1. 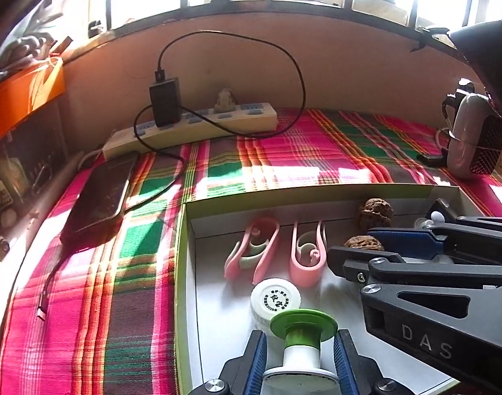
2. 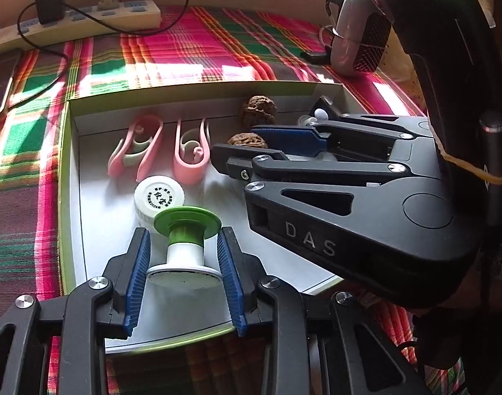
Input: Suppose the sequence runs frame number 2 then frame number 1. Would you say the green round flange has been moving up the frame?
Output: no
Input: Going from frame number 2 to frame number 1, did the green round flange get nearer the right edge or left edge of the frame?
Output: right edge
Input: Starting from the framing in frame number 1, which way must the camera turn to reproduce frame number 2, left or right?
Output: right
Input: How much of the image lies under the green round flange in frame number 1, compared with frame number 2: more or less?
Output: less
